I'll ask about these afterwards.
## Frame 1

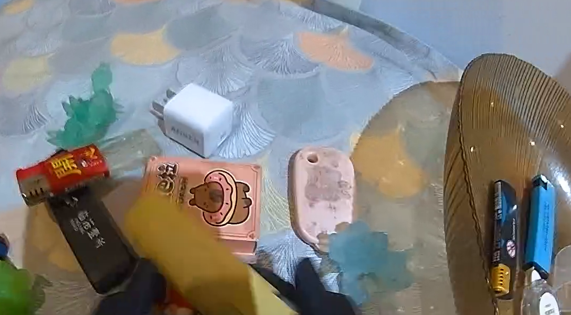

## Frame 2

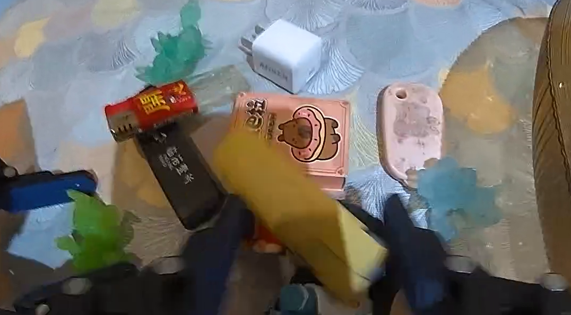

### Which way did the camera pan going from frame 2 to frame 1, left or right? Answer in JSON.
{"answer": "right"}

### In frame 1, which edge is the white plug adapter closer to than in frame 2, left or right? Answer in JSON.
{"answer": "left"}

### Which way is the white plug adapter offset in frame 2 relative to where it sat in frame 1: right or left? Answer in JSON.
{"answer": "right"}

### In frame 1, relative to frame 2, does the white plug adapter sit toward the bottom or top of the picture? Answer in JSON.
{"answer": "bottom"}

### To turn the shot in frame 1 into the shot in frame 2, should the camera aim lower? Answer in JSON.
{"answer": "yes"}

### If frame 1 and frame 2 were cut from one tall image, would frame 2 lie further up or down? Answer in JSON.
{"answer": "down"}

